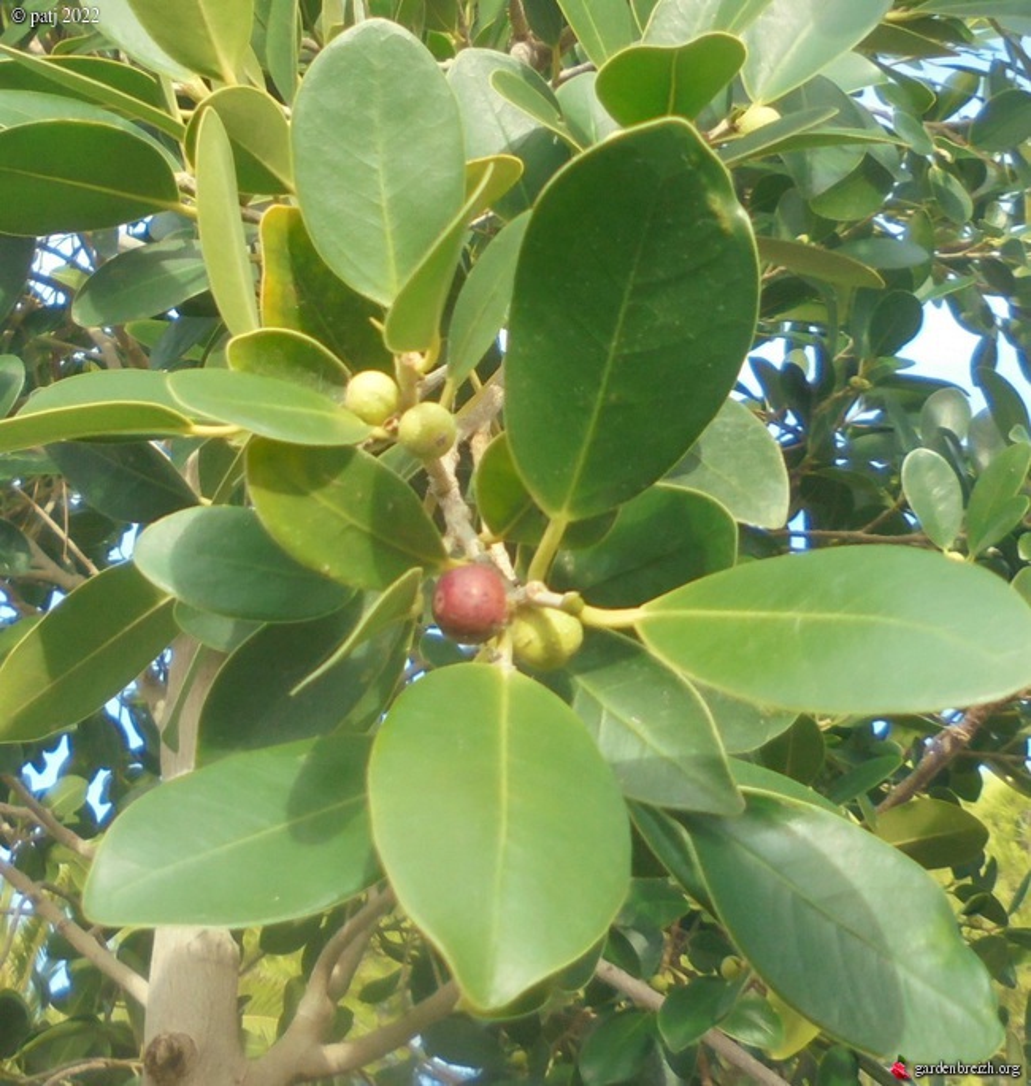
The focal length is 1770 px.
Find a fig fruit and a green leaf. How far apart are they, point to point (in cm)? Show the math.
Fig fruit: pixel (470, 603), depth: about 32.8 cm
Green leaf: pixel (627, 319), depth: about 31.9 cm
Gap in the image plane: about 5.9 cm
Depth gap = 32.8 - 31.9 = 0.9 cm
Total distance = sqrt(gap in the image plane^2 + depth gap^2) = sqrt(5.9^2 + 0.9^2) = 6.0 cm
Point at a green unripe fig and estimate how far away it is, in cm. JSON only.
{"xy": [544, 638], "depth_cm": 33.9}
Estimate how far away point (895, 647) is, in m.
0.30
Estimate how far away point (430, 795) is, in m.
0.29
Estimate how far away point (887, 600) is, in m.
0.30
